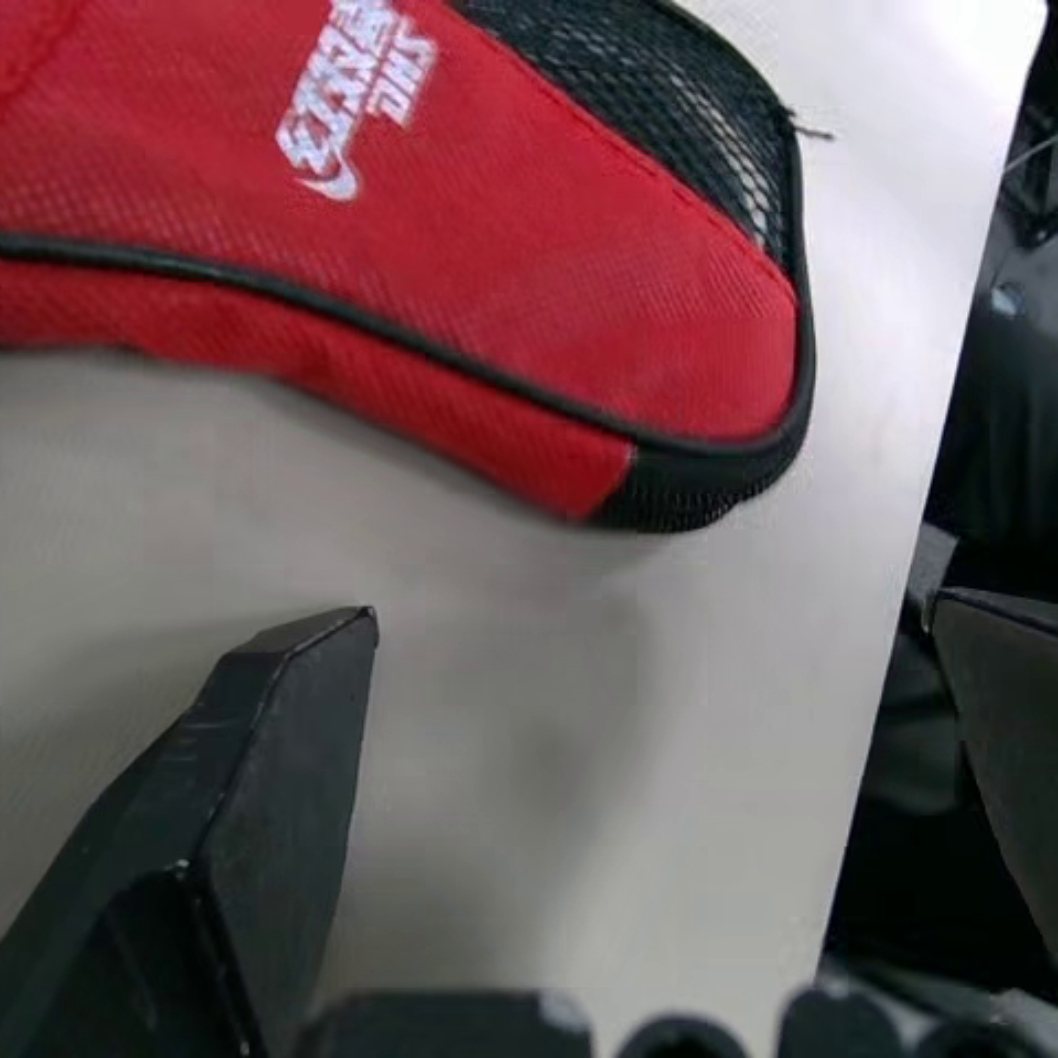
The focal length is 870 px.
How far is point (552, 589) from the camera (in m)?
0.124
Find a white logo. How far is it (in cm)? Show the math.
Pixel: (369, 67)
Edge pixels: (303, 75), (408, 120)
Span in the image = √((408 − 303)² + (120 − 75)²) = 114 px
Actual span ≈ 1.4 cm
Depth = focal length × actual span ÷ span in the image = 870 × 1.4 ÷ 114 = 10.7 cm
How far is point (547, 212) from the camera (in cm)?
12.2
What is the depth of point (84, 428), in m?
0.097
